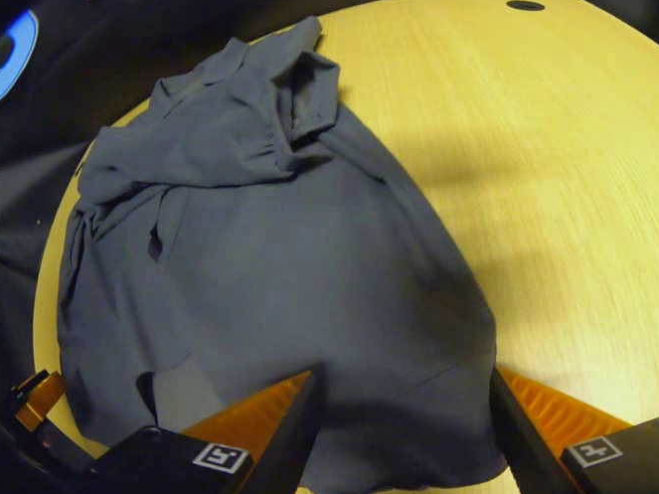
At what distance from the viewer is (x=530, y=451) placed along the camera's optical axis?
0.214 ft

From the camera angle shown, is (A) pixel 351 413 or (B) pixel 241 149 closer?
(A) pixel 351 413

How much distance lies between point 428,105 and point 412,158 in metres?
0.065

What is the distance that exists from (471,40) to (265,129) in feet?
0.792

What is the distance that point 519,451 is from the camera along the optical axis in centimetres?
7.4

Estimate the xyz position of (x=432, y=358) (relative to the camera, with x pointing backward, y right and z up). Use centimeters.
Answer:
(-14.3, 4.9, -6.3)

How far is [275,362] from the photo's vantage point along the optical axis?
0.175 meters

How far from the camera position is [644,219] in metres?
0.119

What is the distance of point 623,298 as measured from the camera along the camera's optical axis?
0.370ft

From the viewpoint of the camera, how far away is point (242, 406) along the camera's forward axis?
114mm

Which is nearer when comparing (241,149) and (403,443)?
(403,443)

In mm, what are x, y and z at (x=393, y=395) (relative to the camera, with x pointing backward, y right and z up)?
(-142, 28, -84)

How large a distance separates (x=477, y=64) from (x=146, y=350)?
0.407 metres

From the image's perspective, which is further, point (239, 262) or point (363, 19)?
point (363, 19)

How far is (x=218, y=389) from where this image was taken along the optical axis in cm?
18.4

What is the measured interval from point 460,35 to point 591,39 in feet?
0.519

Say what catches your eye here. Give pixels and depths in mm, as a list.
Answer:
- garment (273, 275): 202 mm

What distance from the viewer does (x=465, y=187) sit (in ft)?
0.599
